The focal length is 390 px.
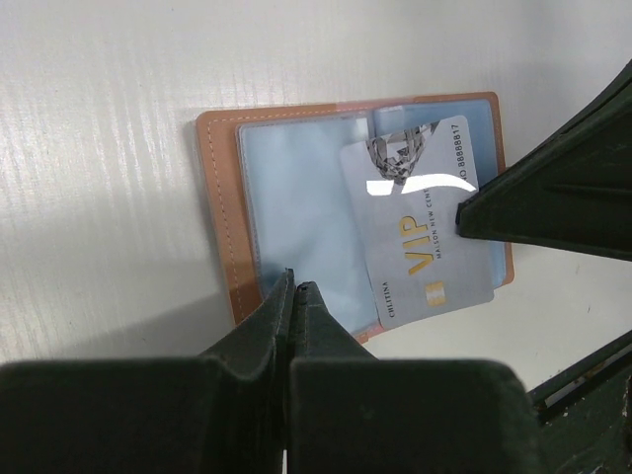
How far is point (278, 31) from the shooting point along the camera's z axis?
0.477ft

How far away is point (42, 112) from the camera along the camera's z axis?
4.39 inches

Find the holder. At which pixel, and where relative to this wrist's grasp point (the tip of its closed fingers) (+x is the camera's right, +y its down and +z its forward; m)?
[219, 218], offset (-0.028, -0.027, -0.014)

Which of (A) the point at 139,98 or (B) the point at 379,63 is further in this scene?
(B) the point at 379,63

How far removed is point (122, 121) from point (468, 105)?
152mm

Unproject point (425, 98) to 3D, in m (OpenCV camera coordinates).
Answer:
(0.051, -0.068, 0.183)

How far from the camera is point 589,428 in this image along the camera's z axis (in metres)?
0.296

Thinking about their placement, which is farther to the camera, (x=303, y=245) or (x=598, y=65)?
(x=598, y=65)

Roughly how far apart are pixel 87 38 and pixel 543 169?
0.161 m

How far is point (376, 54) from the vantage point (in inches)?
6.62

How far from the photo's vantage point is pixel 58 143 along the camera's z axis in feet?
0.374

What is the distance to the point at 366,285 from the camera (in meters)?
0.167

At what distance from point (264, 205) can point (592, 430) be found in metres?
0.325

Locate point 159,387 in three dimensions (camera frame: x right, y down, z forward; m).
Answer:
(-0.013, 0.012, 0.032)

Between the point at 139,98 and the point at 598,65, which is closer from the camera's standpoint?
the point at 139,98

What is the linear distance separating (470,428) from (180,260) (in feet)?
0.394

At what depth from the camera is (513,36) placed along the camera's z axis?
0.213 m

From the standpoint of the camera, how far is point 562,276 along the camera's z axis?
25.8cm
